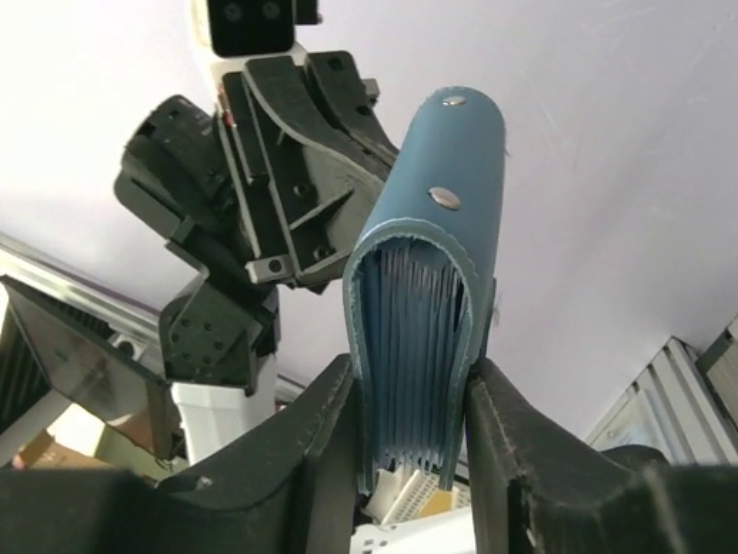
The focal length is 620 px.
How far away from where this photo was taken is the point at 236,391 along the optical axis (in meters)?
0.397

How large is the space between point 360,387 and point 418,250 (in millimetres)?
30

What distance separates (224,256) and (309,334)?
402 mm

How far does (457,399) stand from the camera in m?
0.129

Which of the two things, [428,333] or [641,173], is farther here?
[641,173]

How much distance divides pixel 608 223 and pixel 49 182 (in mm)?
627

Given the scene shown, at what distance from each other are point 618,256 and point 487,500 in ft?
2.097

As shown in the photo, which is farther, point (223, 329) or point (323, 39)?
point (323, 39)

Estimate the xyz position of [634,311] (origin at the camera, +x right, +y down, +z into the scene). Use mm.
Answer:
(309, 41, 693)

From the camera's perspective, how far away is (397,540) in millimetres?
467

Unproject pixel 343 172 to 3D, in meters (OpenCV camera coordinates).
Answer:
(-0.009, -0.041, 0.244)

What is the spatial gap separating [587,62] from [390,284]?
0.554 m

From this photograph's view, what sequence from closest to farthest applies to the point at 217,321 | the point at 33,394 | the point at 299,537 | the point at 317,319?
the point at 299,537 < the point at 217,321 < the point at 317,319 < the point at 33,394

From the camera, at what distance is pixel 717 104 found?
587 millimetres

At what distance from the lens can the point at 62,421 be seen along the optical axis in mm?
4255

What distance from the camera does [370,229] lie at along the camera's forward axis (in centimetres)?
12.1

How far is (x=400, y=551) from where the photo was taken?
456 millimetres

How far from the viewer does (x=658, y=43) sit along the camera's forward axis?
1.885ft

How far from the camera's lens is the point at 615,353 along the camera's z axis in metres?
0.718

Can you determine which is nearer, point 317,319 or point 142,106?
point 142,106

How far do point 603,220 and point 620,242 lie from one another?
33 mm

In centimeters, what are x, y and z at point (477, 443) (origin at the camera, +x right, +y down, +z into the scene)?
(1.9, 2.9, 10.4)

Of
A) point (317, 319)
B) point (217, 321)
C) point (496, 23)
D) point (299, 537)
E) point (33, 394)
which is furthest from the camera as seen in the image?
point (33, 394)
